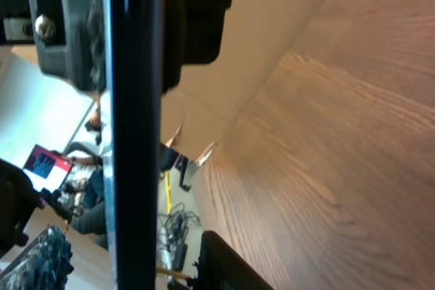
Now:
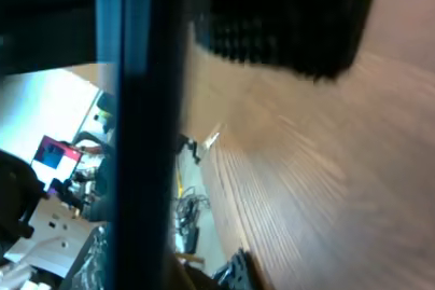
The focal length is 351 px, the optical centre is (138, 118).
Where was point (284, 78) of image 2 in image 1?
[278, 99]
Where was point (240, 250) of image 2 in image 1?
hidden
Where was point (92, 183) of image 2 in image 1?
[81, 195]
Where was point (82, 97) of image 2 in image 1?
[75, 109]
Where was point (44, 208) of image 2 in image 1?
[39, 217]
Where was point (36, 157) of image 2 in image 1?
[26, 166]
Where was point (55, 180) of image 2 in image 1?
[44, 190]
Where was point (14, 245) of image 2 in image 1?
[7, 252]
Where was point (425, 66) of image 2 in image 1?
[416, 95]
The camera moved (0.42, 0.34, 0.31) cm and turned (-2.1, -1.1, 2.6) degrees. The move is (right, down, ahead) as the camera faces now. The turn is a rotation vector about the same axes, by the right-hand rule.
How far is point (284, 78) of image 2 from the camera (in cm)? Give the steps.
Match in image 1: (278, 99)
Lens distortion: small
Without the rotation = (278, 99) rotated by (2.1, 1.1, -2.6) degrees = (285, 79)
Parallax in x = 285 - 284 = 1 px, too small to triangulate
Estimated depth ~ 75.4 cm
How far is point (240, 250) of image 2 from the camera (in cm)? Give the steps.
Match in image 1: hidden, so can't triangulate
Estimated depth ~ 58.6 cm
